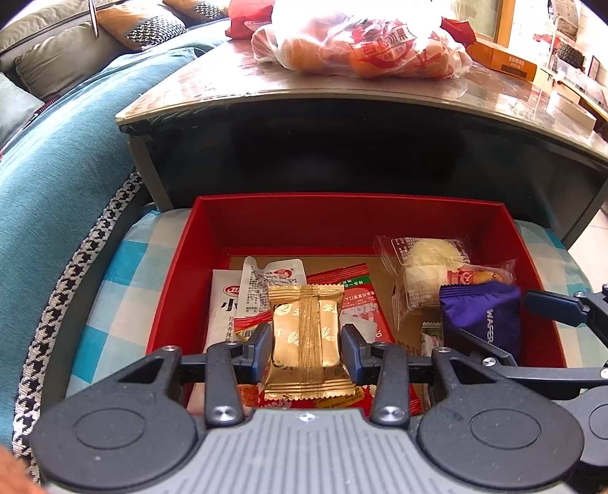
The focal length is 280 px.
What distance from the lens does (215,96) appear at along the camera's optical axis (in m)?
0.20

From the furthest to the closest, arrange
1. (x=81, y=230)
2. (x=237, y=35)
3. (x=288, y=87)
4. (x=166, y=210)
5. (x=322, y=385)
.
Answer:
(x=237, y=35)
(x=166, y=210)
(x=81, y=230)
(x=288, y=87)
(x=322, y=385)

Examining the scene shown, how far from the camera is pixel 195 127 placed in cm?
21.9

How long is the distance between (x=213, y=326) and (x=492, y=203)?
25.9cm

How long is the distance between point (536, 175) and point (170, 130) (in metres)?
0.38

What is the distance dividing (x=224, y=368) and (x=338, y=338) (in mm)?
77

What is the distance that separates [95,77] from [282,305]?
716mm

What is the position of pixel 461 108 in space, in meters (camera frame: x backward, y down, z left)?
(-0.183, -0.129, -0.129)

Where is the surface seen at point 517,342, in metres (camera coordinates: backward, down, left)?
(-0.160, 0.057, -0.155)

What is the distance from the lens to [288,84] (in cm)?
20.1

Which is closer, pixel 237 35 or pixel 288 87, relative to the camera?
pixel 288 87

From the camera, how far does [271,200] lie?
222 mm

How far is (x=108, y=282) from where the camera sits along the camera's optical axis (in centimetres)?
25.3

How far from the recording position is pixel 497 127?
0.627 feet

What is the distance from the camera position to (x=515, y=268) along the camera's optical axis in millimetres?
194

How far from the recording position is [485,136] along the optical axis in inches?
7.99

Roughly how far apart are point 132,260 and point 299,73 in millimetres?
256

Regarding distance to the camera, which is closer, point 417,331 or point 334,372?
point 334,372

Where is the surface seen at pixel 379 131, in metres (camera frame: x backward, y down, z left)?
(-0.216, -0.112, -0.062)

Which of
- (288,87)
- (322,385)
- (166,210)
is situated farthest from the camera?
(166,210)

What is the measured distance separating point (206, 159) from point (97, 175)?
0.13 metres

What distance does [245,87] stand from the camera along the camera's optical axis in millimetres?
204

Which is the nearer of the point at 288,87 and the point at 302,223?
the point at 288,87
